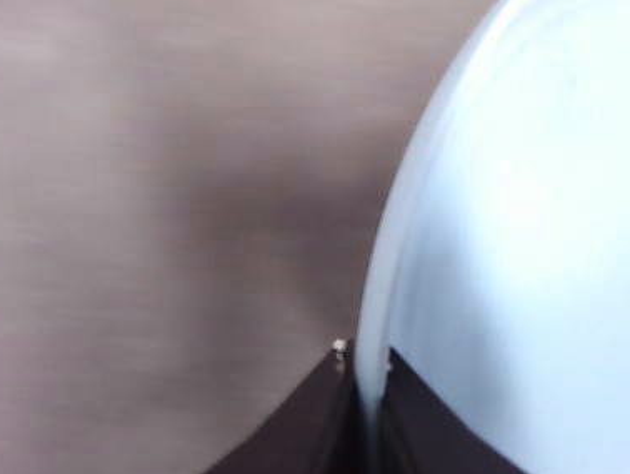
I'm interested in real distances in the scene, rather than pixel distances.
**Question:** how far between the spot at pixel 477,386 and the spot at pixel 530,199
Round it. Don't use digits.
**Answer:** Four centimetres.

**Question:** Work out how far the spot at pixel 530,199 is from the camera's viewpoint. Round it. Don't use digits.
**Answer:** Sixteen centimetres.

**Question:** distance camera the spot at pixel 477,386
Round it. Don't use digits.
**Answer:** Sixteen centimetres.

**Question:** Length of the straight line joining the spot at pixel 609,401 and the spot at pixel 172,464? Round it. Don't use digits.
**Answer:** Seventeen centimetres.

